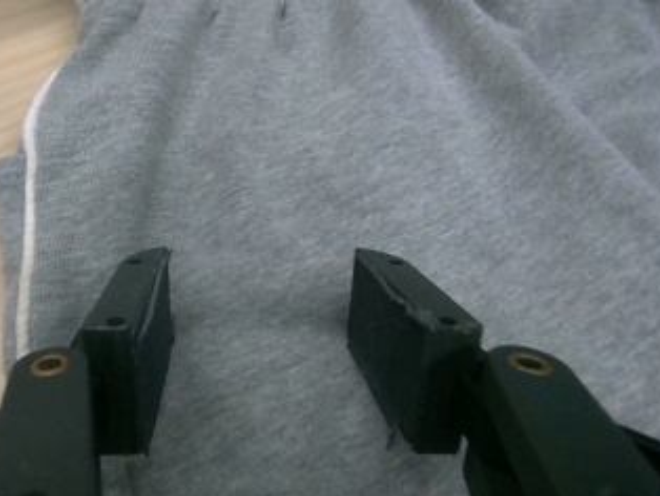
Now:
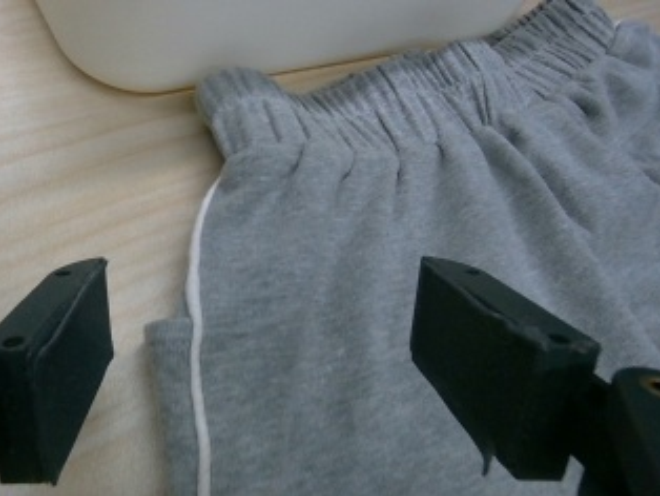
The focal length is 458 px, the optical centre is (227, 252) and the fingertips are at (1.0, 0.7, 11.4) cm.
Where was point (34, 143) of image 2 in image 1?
out of view
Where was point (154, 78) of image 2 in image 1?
out of view
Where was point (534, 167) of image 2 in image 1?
out of view
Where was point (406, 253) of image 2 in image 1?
[295, 83]
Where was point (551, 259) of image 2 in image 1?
[469, 61]
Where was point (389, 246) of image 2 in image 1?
[275, 79]
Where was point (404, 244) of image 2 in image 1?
[294, 76]
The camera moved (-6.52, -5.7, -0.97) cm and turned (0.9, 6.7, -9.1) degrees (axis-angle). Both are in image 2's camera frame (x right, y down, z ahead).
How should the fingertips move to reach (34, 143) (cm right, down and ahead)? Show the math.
Match in image 1: out of view, so can't triangulate
Estimated depth ≈ 15.7 cm
Right of the camera = (x − centre x) × depth ÷ focal length = (34 − 227) × 15.7 ÷ 458 = -6.6 cm
Down from the camera = (y − centre y) × depth ÷ focal length = (143 − 252) × 15.7 ÷ 458 = -3.7 cm
From the fingertips = (right, down, depth) − fingertips = (-6.6, -3.7, 15.7) − (1.0, 0.7, 11.4) = (-7.6, -4.4, 4.3) cm
Between the fingers? no
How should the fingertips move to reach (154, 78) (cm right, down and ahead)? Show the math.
Match in image 1: out of view, so can't triangulate
Estimated depth ≈ 16.8 cm
Right of the camera = (x − centre x) × depth ÷ focal length = (154 − 227) × 16.8 ÷ 458 = -2.7 cm
Down from the camera = (y − centre y) × depth ÷ focal length = (78 − 252) × 16.8 ÷ 458 = -6.4 cm
From the fingertips = (right, down, depth) − fingertips = (-2.7, -6.4, 16.8) − (1.0, 0.7, 11.4) = (-3.7, -7.1, 5.4) cm
Between the fingers? no
